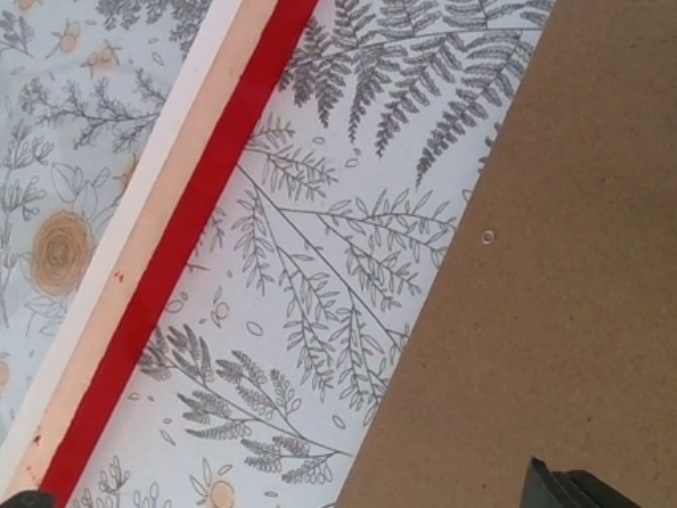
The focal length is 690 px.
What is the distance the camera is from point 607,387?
0.622 ft

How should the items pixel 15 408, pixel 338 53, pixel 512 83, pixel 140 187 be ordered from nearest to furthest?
pixel 512 83 < pixel 338 53 < pixel 140 187 < pixel 15 408

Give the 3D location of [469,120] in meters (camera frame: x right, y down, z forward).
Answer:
(0.041, -0.042, 0.225)

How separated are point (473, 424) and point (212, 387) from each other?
99 mm

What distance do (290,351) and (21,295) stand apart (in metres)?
0.15

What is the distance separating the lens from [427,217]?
225mm

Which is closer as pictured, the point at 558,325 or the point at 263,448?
the point at 558,325

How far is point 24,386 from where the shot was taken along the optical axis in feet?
0.97

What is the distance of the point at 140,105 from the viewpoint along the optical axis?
0.29m

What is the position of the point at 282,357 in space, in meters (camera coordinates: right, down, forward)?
(-0.020, 0.037, 0.240)

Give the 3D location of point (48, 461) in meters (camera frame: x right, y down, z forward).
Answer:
(-0.121, 0.086, 0.271)

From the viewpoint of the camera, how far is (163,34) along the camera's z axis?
0.29 metres

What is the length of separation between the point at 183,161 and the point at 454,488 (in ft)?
0.51

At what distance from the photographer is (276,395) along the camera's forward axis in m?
0.24

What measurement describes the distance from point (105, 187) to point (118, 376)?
0.08 m

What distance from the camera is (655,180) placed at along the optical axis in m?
0.19

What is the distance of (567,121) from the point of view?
207mm

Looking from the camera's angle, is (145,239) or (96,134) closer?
(145,239)

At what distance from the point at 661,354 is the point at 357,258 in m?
0.10

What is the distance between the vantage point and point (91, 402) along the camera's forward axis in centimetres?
27.3

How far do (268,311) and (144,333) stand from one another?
0.06 m

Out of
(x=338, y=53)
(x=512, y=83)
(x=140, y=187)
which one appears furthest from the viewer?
(x=140, y=187)

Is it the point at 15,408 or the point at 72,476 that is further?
the point at 15,408
